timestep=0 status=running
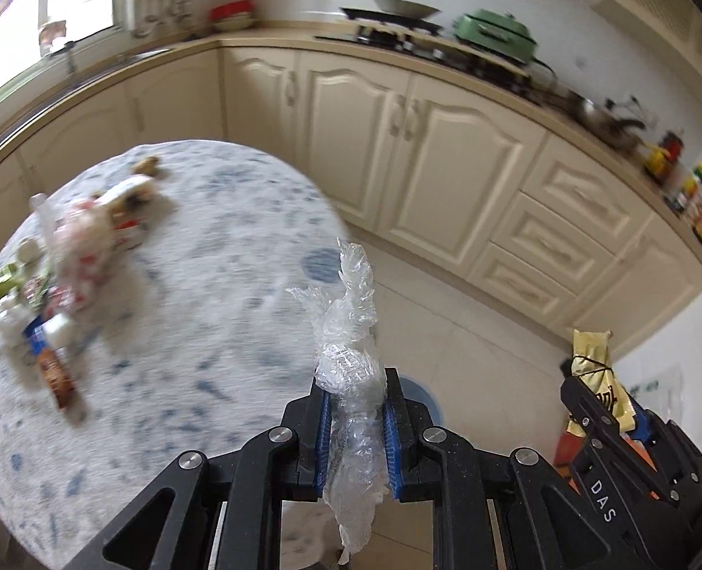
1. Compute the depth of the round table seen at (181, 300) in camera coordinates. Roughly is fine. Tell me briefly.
Its depth is about 10 in.
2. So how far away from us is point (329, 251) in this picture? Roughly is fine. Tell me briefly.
The camera is 12 in from point (329, 251).
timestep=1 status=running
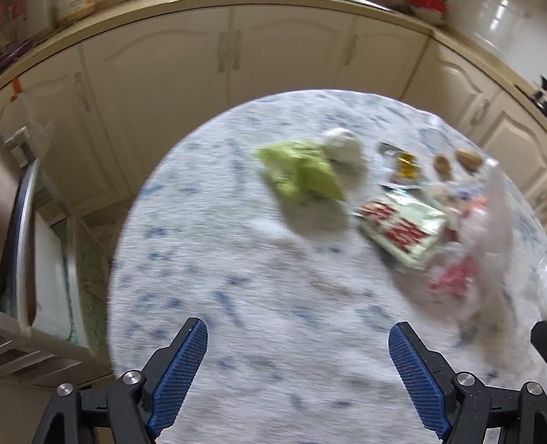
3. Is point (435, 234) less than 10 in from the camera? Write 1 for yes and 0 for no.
1
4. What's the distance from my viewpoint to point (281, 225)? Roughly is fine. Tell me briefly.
Maybe 8 in.
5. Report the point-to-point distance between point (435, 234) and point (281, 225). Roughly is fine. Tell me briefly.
The distance is about 5 in.
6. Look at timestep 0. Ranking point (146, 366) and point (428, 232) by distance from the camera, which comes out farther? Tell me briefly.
Point (428, 232) is more distant.
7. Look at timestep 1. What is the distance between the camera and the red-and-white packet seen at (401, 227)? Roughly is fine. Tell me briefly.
About 8 in from the camera.
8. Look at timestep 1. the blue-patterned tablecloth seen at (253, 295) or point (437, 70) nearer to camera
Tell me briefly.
I'd say the blue-patterned tablecloth seen at (253, 295).
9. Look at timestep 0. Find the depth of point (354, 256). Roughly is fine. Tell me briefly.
That's 5 in.
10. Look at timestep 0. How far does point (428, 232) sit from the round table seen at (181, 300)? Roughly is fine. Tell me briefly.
Best guess: 39 in.
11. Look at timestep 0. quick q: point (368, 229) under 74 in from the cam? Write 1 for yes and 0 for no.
1
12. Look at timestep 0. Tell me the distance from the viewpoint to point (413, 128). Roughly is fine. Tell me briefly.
Maybe 33 in.
